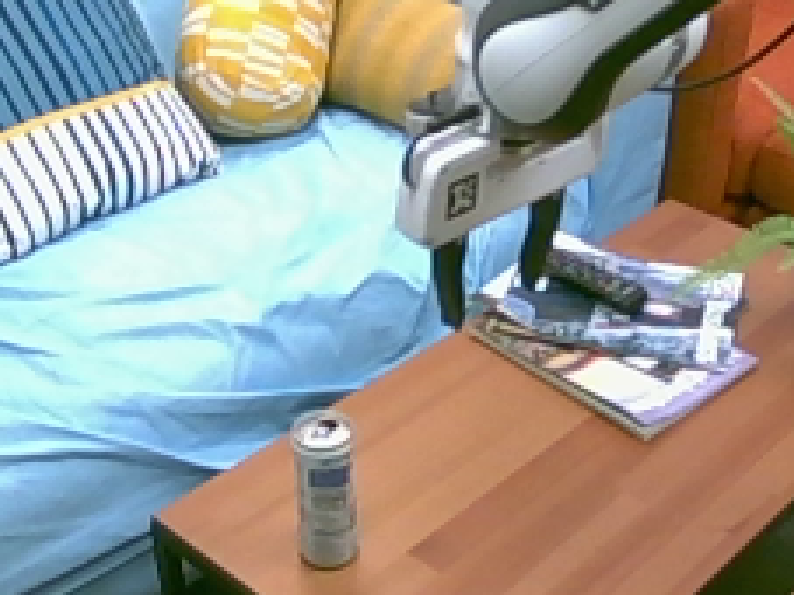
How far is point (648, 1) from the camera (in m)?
0.798
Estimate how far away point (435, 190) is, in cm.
99.8
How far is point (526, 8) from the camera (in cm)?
84.3
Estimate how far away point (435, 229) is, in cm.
101.8
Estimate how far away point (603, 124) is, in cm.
109.7
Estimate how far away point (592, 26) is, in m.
0.822
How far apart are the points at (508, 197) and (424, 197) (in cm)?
8.9
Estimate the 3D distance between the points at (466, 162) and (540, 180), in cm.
9.4
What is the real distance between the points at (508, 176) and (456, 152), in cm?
6.9
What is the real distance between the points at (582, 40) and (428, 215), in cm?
21.8
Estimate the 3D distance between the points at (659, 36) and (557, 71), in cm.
6.7
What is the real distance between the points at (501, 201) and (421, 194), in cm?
8.2
